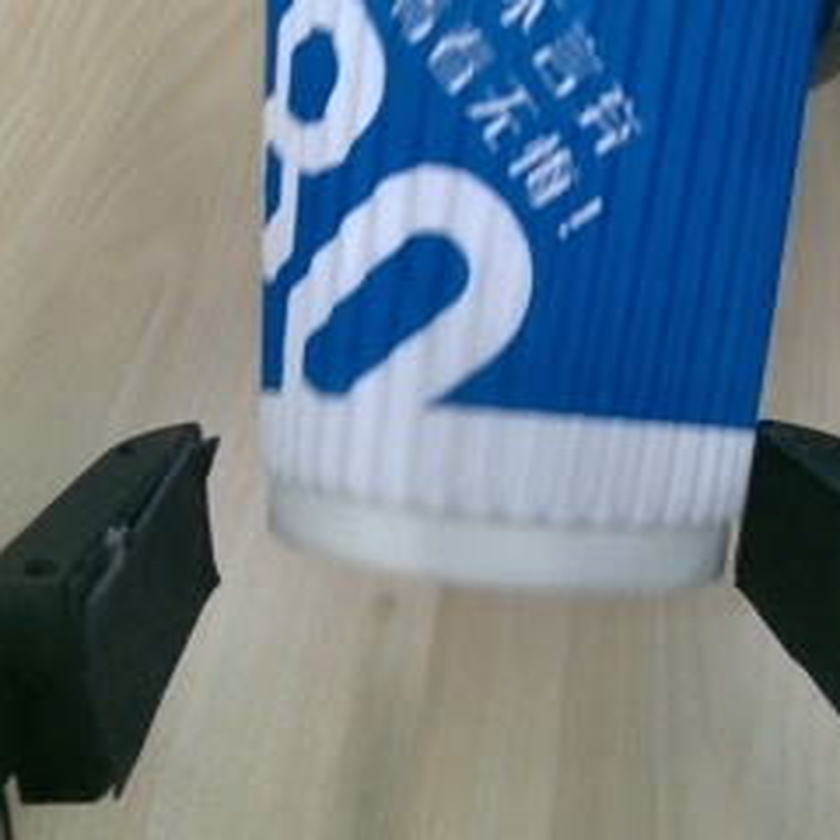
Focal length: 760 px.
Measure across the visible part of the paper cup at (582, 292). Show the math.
Real size ≈ 4.9 cm
Edge pixels: (266, 285), (773, 297)
Apparent size = √((773 − 266)² + (297 − 285)²) = 507 px
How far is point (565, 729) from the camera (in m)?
0.163
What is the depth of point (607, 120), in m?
0.064
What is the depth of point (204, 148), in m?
0.242
